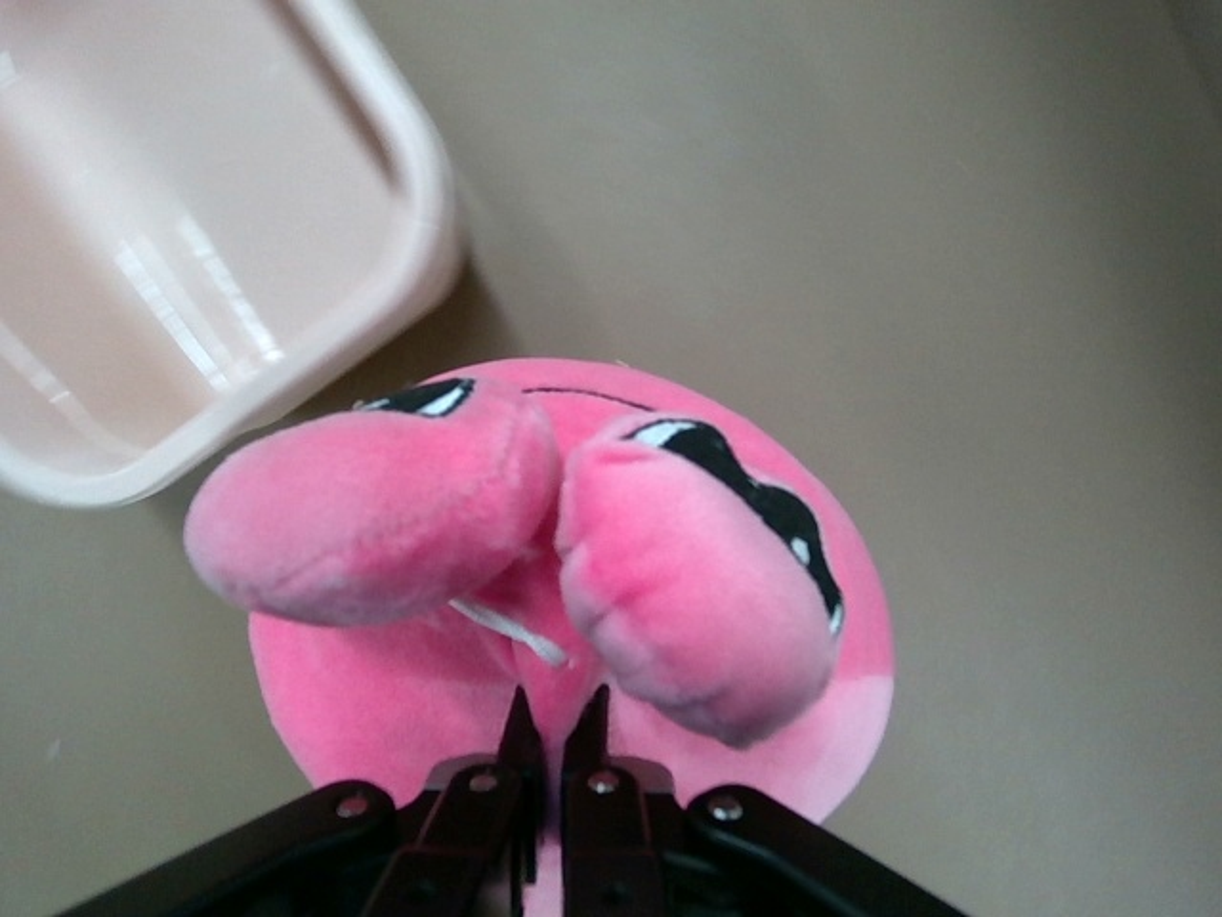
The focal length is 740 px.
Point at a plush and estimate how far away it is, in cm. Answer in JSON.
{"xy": [548, 526], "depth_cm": 15.2}
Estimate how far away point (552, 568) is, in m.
0.154
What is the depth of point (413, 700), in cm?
16.0
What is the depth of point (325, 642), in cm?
17.0
